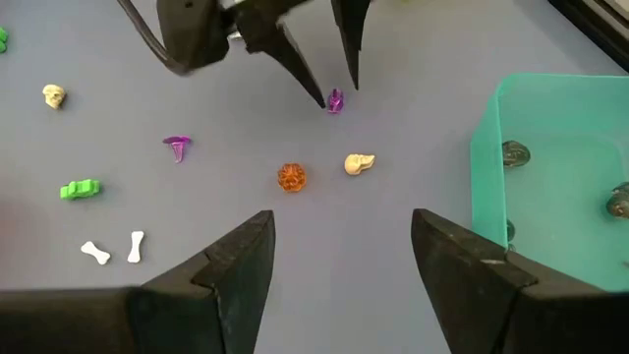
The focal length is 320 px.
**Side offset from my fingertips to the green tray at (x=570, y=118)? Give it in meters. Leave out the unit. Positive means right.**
0.179

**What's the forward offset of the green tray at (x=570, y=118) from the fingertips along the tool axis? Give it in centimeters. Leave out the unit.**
13.9

